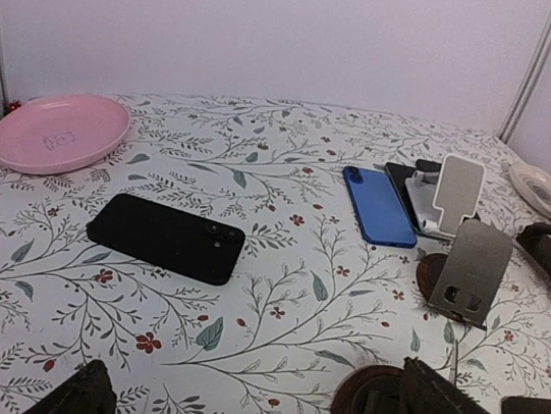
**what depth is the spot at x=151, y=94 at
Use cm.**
approximately 55.9cm

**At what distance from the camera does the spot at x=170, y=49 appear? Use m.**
approximately 0.521m

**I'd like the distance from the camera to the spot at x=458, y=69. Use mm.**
approximately 681mm

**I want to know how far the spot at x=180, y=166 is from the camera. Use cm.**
approximately 41.4cm

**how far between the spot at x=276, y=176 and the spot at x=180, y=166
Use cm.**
approximately 12.0cm

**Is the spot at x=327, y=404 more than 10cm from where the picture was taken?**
yes

